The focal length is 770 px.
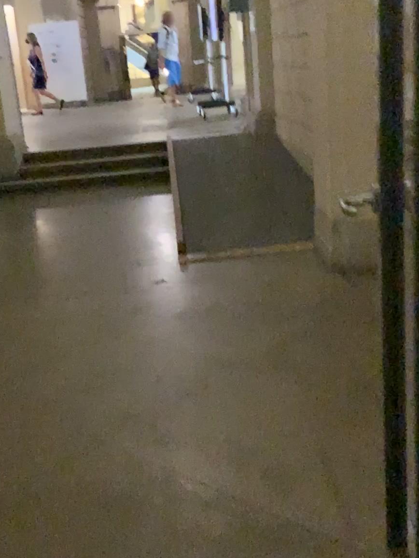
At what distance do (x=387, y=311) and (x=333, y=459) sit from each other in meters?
0.92

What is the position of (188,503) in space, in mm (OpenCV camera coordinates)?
(-69, 730, 2508)

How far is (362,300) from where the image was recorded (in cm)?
428

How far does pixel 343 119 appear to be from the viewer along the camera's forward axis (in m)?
4.61

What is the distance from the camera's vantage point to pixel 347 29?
14.6 ft

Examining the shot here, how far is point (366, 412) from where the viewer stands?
3.04 m

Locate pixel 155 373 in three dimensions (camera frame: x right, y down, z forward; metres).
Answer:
(-0.25, 0.43, 3.53)

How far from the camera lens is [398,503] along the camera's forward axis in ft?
6.23

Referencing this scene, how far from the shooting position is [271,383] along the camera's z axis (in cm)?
333

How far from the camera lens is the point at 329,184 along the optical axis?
15.9 feet

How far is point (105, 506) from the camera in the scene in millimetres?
2520

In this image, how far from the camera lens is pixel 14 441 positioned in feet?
9.82

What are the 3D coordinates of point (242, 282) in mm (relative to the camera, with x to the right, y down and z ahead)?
(202, 21, 4707)
